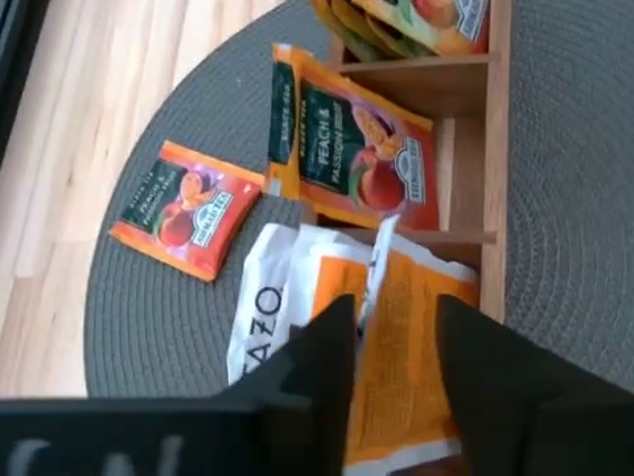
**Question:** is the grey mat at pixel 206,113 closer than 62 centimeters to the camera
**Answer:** yes

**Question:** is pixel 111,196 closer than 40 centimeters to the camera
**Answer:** yes

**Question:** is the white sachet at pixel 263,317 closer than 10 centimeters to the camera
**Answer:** no

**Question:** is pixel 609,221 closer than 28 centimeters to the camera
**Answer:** yes

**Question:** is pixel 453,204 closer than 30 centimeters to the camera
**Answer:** yes

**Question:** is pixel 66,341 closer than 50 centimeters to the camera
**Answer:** yes

